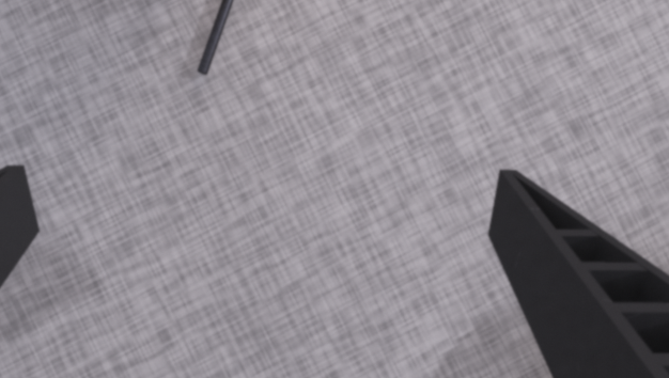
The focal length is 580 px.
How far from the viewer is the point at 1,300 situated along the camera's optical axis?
7.36 inches

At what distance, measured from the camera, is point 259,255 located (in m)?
0.192

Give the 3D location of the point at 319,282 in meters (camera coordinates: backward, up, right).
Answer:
(-0.193, -0.031, -0.005)

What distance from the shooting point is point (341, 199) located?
0.194 m

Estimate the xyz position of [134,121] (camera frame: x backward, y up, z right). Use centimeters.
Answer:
(-18.9, 2.3, -6.7)

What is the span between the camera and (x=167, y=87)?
19.0 centimetres

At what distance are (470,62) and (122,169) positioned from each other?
0.123 meters

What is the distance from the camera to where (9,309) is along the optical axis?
0.613 feet

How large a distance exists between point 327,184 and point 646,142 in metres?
0.109

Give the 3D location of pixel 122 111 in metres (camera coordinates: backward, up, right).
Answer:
(-0.189, 0.026, -0.071)

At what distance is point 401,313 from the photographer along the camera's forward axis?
7.67 inches

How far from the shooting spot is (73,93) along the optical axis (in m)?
0.188

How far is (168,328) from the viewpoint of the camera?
0.190 meters

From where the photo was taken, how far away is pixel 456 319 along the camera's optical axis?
7.71 inches
